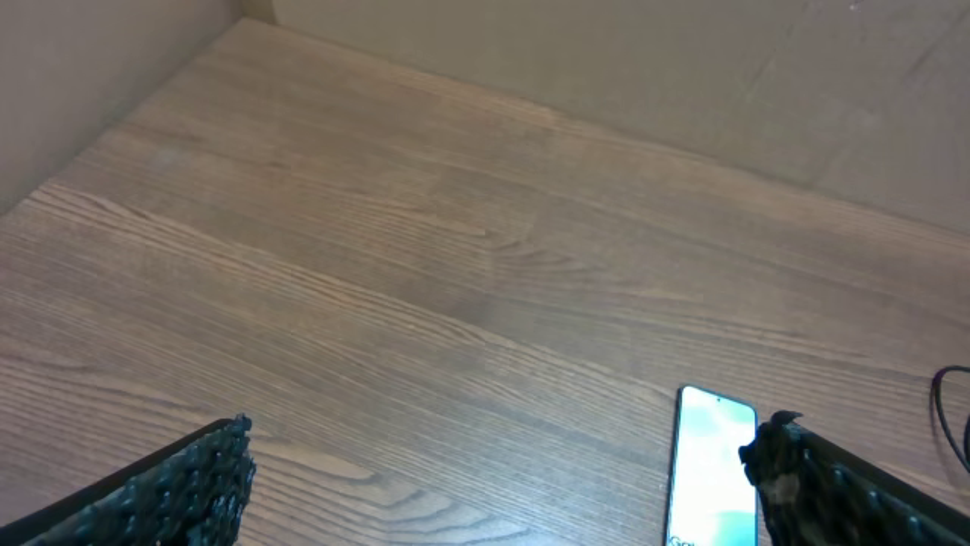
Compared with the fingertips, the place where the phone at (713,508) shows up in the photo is lower.
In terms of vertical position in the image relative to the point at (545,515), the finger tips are further up.
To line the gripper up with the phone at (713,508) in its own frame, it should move 7.8in to the right and 11.8in down.
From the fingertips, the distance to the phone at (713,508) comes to 16.6in.
